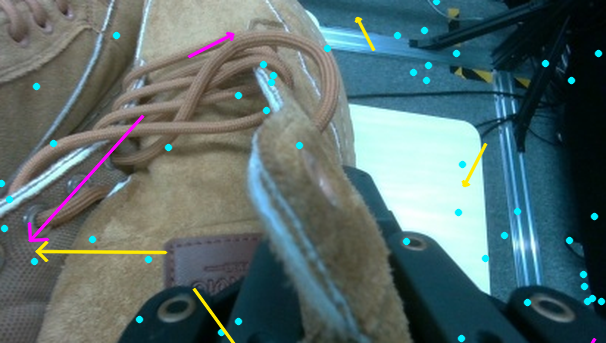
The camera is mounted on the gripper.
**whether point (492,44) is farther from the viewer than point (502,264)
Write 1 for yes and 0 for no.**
1

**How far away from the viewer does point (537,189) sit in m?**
1.184 metres

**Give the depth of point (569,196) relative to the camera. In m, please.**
1.194 metres

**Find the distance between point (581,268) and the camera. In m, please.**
1.123 metres

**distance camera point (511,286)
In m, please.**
1.070 metres

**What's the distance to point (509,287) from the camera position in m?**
1.067 metres

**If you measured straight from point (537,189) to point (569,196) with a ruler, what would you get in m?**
0.132 metres

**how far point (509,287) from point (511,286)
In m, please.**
0.008 metres

